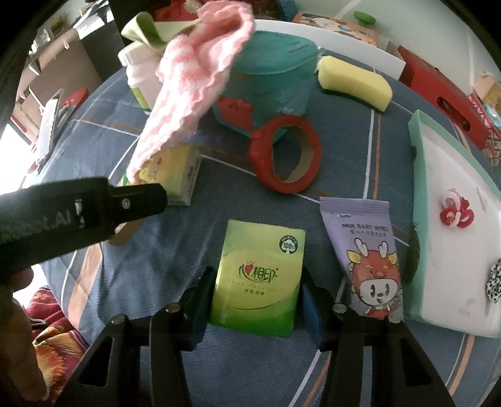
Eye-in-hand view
How wide must the gripper open to fit around the green tissue pack in inches?
About 1.8 inches across.
For this image, determine the depth of the green tissue pack. In inches, please.
Somewhere near 3.9 inches.
